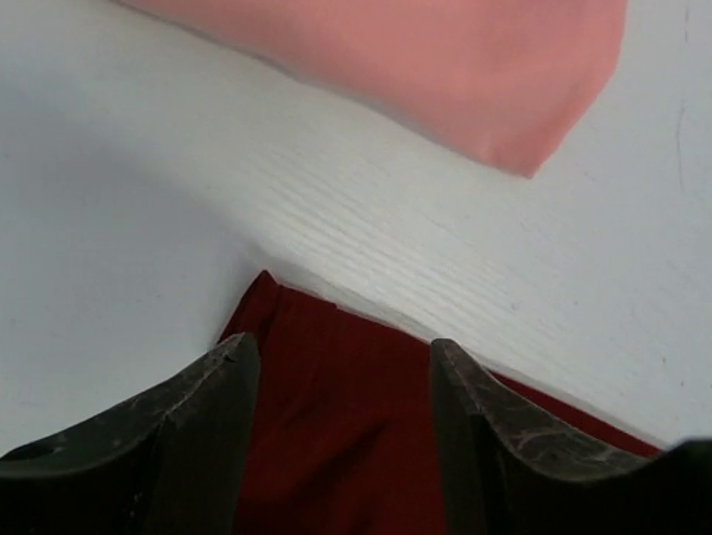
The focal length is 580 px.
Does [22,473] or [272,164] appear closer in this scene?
[22,473]

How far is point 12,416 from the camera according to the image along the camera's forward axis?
218 millimetres

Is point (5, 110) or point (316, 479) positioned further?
point (316, 479)

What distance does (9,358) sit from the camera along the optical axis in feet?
0.705

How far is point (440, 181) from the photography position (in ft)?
0.811

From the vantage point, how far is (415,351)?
252 millimetres

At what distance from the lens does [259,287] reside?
0.232 m

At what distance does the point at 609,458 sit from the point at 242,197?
0.594ft

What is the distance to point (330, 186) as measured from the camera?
0.774 ft

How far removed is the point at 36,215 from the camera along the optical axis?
0.211m

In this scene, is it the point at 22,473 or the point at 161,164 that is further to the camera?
the point at 161,164

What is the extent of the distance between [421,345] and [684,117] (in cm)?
16.6

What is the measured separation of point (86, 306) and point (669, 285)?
0.872 ft

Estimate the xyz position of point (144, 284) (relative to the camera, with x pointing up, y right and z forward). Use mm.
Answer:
(-7, -81, 223)

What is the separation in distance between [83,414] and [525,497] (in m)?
0.209

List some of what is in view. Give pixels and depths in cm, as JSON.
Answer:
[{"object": "salmon-peach t-shirt", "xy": [387, 14], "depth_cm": 20.2}]

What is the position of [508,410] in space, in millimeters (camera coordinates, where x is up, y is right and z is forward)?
(-23, 25, 94)

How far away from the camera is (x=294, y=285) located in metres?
0.238
